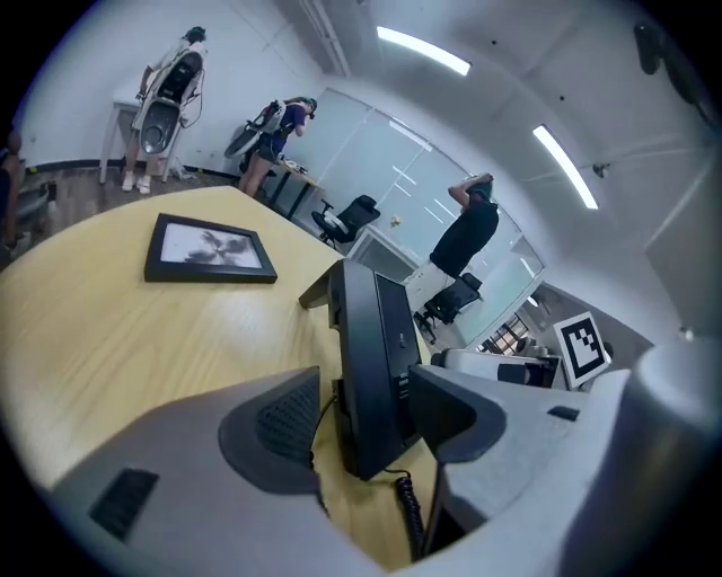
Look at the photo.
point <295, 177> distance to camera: 97.8in.
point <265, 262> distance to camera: 8.6in.
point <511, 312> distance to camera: 106.6in.
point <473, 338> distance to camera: 121.2in.
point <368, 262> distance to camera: 110.0in.
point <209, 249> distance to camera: 6.3in.
